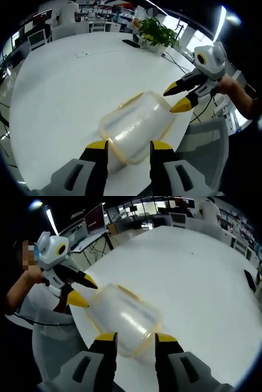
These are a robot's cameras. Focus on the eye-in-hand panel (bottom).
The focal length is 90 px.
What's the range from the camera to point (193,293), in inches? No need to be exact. 9 in.
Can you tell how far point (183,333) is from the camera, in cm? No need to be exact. Approximately 17 cm.
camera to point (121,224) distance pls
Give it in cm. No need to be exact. It's about 337 cm away.
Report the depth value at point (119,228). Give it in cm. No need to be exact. 351 cm from the camera.
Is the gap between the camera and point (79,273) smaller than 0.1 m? no
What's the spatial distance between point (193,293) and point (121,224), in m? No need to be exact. I'd say 4.98 m.
